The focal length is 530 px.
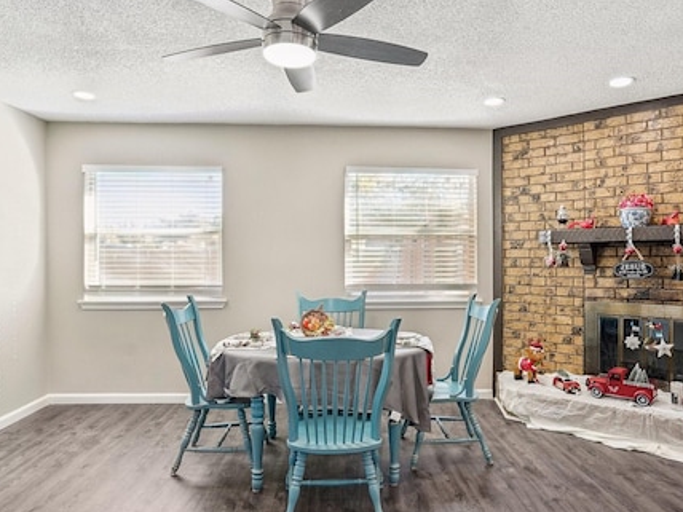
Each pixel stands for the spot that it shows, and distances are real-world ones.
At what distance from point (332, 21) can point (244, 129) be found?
9.44 ft

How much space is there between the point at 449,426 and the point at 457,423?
4.6 inches

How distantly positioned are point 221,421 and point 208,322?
0.92 meters

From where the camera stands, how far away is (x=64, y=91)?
3967mm

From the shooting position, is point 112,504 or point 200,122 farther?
point 200,122

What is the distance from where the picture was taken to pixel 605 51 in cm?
311

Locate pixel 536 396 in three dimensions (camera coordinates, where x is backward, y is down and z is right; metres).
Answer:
(-4.06, 1.09, 1.51)

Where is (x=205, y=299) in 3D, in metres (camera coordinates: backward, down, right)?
(-4.82, 0.39, -1.21)

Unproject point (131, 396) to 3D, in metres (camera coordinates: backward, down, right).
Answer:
(-4.82, 1.25, -1.85)

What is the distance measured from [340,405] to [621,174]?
2983mm

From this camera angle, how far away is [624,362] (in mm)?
4115

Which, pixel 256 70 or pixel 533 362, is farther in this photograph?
pixel 533 362

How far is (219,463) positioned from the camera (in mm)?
3408

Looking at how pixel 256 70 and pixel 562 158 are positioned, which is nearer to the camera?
pixel 256 70

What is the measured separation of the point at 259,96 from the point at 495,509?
10.4 feet

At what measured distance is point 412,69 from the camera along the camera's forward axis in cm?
341

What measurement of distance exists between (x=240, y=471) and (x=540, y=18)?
10.0 ft

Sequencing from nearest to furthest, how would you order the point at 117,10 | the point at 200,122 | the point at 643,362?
the point at 117,10
the point at 643,362
the point at 200,122

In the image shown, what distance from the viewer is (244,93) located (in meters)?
3.97

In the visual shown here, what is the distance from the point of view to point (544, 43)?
3.01m

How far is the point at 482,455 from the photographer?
3.44m

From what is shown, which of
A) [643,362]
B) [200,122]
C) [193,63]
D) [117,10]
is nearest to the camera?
[117,10]

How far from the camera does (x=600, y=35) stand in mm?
2884
